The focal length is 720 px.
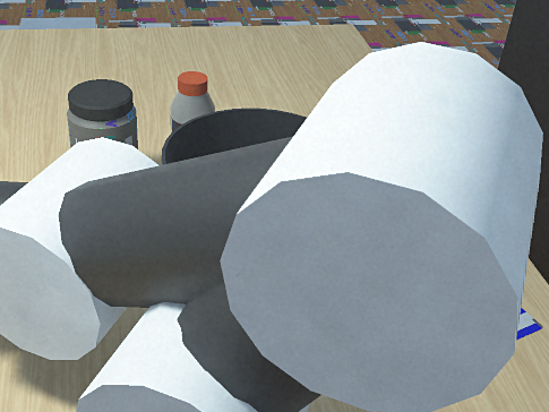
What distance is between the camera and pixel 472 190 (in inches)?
9.36

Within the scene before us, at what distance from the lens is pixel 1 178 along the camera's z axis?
0.74m

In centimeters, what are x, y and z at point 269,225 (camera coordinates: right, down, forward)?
(-0.2, 0.7, 25.2)

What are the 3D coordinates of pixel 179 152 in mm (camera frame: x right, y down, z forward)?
(-88, -50, 666)

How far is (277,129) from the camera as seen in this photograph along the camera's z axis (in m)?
0.70

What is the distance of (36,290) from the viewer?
446 millimetres

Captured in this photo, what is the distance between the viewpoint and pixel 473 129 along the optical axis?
266mm

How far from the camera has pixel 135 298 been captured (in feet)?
1.32

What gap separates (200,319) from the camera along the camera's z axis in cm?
34.2

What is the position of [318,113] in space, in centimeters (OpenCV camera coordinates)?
(1.8, -3.8, 29.9)

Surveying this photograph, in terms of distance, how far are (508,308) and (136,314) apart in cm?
41.0

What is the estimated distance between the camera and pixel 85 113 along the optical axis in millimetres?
637

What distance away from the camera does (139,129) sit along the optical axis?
2.740ft

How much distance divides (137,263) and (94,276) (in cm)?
5.1
